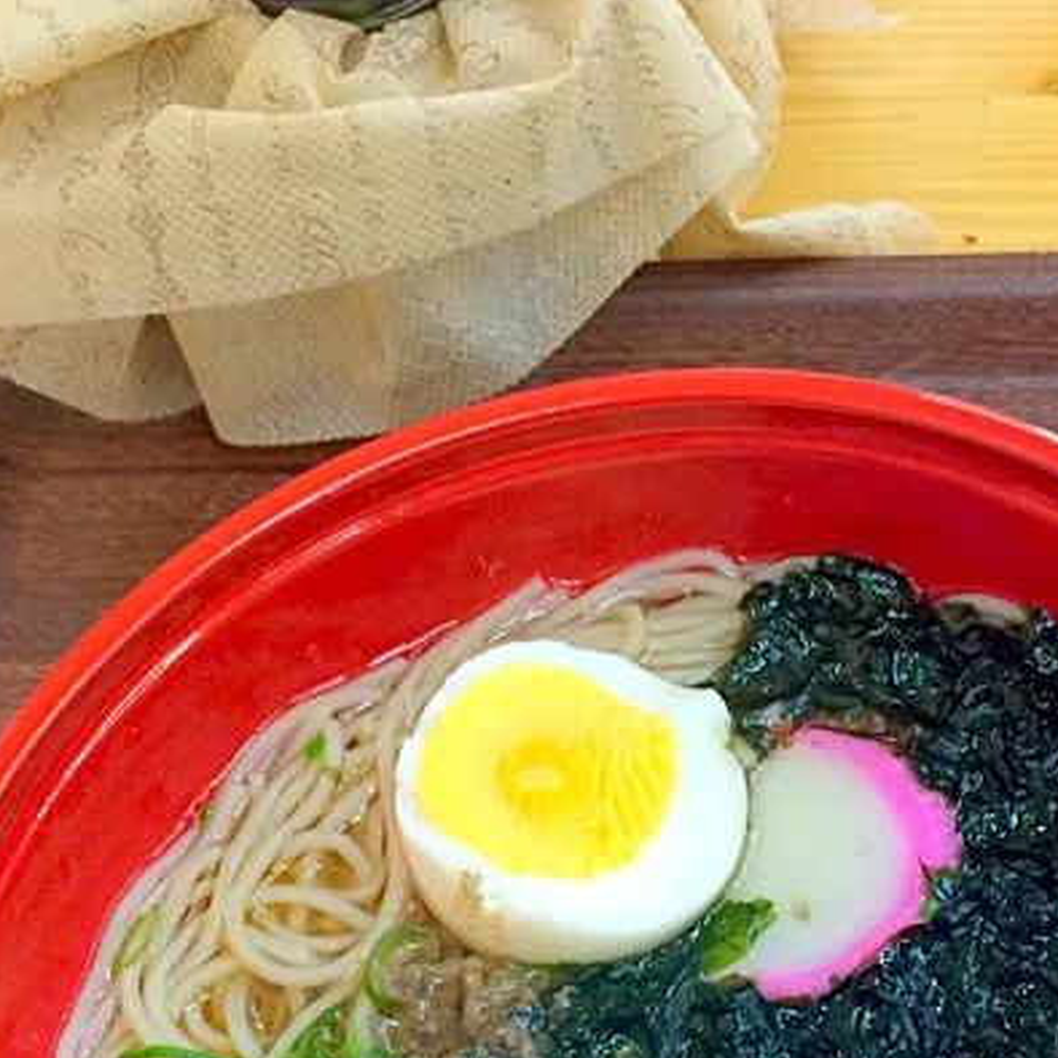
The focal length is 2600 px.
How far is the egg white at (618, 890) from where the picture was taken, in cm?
About 34.5 centimetres.
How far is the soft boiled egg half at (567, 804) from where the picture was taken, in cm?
About 35.2 centimetres.
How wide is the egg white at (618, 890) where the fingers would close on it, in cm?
Maybe 4.5 centimetres.
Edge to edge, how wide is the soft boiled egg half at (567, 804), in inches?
That'd be about 1.7 inches.
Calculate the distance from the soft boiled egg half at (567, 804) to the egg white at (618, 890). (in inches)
Somewhere around 0.6 inches.
